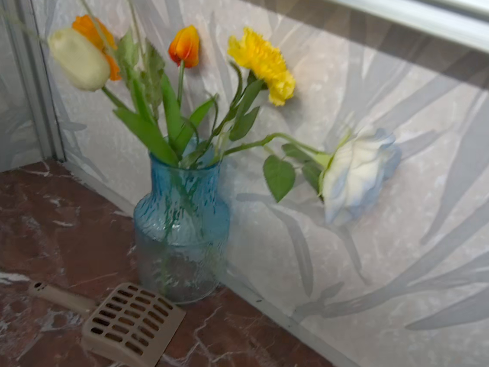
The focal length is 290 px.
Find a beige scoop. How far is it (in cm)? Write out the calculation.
Position in the image: (130, 327)
Edges: (37, 282), (168, 343)
Size in the image = sqrt((168 - 37)^2 + (343 - 282)^2) = 145 px
Actual size: about 19.0 cm
Depth = focal length * actual size / size in the image = 290 * 19.0 / 145 = 38.0 cm
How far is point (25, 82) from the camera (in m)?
0.518
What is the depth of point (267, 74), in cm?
26.3
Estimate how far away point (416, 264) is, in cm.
33.2
